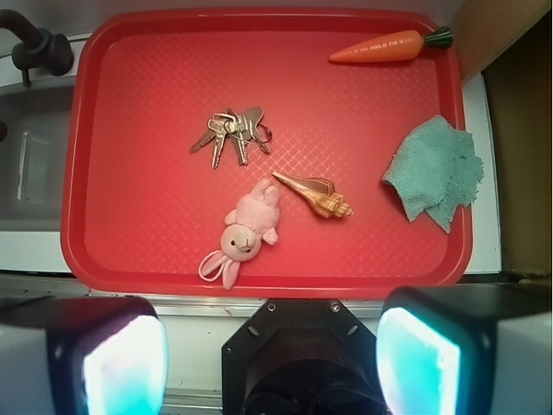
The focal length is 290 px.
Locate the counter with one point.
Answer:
[26, 251]

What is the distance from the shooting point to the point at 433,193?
0.258 m

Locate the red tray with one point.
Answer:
(87, 173)

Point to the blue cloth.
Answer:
[434, 173]

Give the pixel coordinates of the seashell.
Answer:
[315, 195]

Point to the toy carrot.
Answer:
[384, 47]
